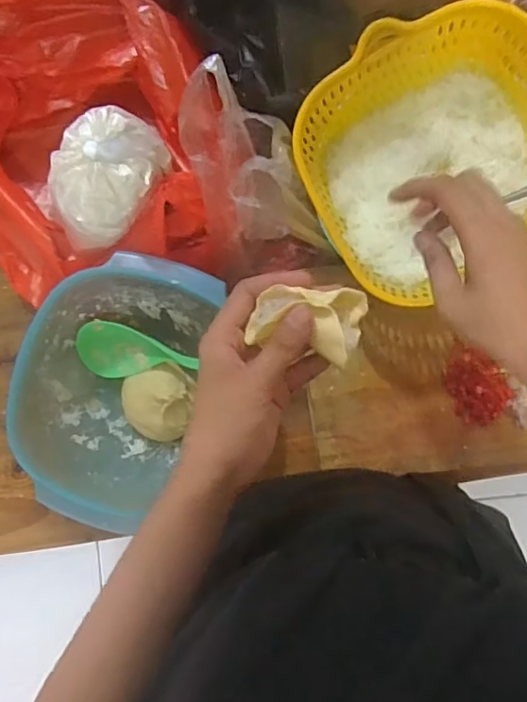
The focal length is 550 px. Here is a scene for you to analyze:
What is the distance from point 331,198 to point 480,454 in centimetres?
29.5

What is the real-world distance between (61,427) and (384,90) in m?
0.461

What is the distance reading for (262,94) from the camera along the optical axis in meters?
0.545

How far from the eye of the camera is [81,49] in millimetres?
595

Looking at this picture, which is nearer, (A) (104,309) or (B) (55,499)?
(B) (55,499)

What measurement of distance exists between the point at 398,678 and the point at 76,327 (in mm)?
434

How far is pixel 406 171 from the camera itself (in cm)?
54.0

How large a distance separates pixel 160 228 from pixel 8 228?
0.613 ft

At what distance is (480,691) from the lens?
24.8 centimetres

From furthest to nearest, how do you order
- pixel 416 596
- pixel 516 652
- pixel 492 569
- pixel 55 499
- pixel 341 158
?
pixel 341 158
pixel 55 499
pixel 492 569
pixel 416 596
pixel 516 652

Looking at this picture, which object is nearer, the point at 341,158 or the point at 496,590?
the point at 496,590

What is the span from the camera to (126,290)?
0.552 m

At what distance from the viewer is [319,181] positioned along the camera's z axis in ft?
1.790

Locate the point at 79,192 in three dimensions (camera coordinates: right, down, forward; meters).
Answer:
(-0.166, -0.143, 0.490)

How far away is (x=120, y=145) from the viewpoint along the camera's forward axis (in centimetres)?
43.1

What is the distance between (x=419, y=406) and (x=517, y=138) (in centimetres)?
26.9

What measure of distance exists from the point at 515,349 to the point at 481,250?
64 millimetres

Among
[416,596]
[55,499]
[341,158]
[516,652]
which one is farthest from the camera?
[341,158]

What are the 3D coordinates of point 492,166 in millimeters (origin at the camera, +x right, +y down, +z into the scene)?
(216, -175, 539)

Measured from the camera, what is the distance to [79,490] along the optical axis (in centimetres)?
51.7

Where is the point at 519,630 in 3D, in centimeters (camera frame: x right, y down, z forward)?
(13.3, 14.6, 29.8)

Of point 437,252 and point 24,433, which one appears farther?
point 24,433

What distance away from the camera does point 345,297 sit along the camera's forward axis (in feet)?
1.124
